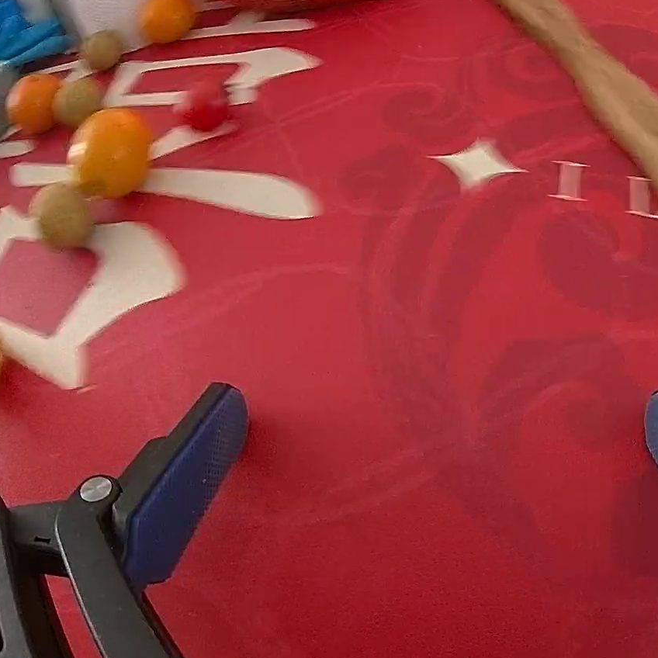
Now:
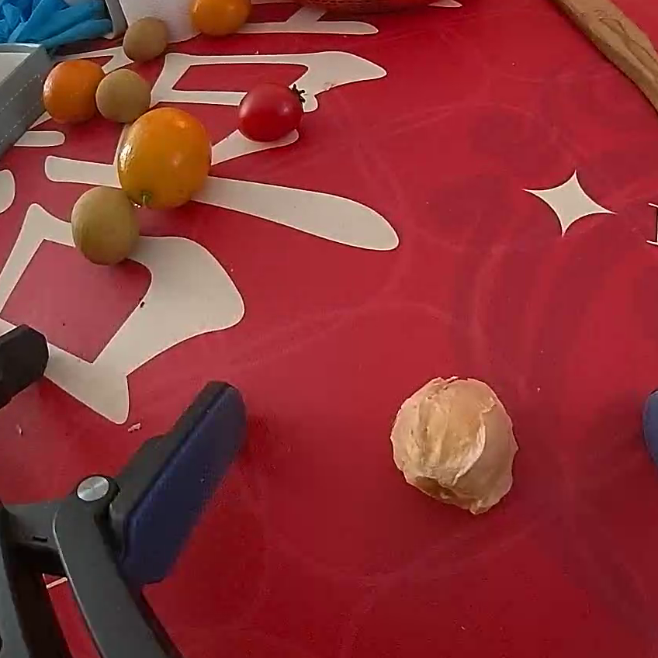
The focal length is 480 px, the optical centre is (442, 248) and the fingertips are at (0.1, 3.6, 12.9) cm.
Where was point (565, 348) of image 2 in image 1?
[464, 297]
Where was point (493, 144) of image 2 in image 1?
[406, 118]
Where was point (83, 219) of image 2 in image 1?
[40, 211]
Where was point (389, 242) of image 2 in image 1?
[304, 211]
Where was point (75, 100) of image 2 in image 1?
[36, 111]
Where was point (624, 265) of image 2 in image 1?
[527, 218]
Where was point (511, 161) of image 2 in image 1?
[422, 131]
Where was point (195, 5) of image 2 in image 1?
[143, 16]
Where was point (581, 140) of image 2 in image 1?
[493, 108]
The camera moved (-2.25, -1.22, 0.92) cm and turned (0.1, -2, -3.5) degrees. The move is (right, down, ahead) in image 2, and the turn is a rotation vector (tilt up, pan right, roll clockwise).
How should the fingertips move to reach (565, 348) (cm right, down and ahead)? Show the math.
Match in image 1: (464, 297)
Lens distortion: small
With the camera's turn undone = (464, 297) rotated by (-0.1, 2, 3.5) degrees = (478, 300)
Disparity in x = 478 − 565 = -87 px
Pixels from centre = 478 − 442 = 36 px
Depth = (focal length × move right − pixels from centre × move ahead) ÷ disparity = (480 × (-2.25) − 36 × 0.92) ÷ (-87) = (-1080 − 33.12) ÷ (-87) = -1113.12 ÷ (-87) = 12.8 cm
Right of the camera ≈ 3.4 cm
Down from the camera ≈ 2.8 cm
From the fingertips = (right, down, depth) − fingertips = (3.4, 2.8, 12.8) − (0.1, 3.6, 12.9) = (3.3, -0.8, -0.1) cm
Would closing now pinch that exact spot? maybe
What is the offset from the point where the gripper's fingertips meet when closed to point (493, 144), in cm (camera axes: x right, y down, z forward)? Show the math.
Match in image 1: (406, 118)
Lens distortion: small
With the camera's turn undone = (406, 118) rotated by (-0.1, 2, 3.5) degrees = (431, 118)
Disparity in x = 431 − 493 = -62 px
Pixels from centre = 431 − 442 = -11 px
Depth = (focal length × move right − pixels from centre × move ahead) ÷ disparity = (480 × (-2.25) − (-11) × 0.92) ÷ (-62) = (-1080 − (-10.12)) ÷ (-62) = -1069.88 ÷ (-62) = 17.3 cm
Right of the camera = (x − centre x) × depth ÷ focal length = (493 − 442) × 17.3 ÷ 480 = 1.8 cm
Down from the camera = (y − centre y) × depth ÷ focal length = (144 − 248) × 17.3 ÷ 480 = -3.7 cm
From the fingertips = (right, down, depth) − fingertips = (1.8, -3.7, 17.3) − (0.1, 3.6, 12.9) = (1.7, -7.3, 4.4) cm
Would closing now pinch that exact spot? no
